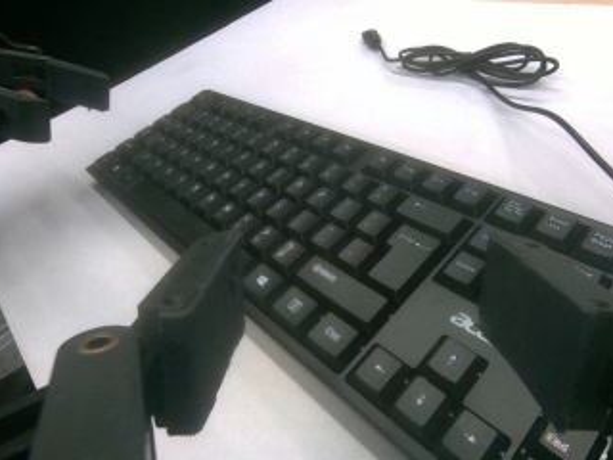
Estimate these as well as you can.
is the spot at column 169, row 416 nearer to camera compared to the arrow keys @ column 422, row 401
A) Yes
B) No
A
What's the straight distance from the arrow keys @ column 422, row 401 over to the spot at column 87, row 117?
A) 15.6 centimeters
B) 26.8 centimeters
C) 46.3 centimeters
C
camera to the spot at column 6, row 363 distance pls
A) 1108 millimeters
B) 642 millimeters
A
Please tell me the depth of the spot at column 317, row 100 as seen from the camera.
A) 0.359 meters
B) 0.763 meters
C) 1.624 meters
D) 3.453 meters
A
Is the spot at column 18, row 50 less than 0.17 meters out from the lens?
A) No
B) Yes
A
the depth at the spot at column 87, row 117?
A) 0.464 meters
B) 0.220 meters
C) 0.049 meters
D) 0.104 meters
A
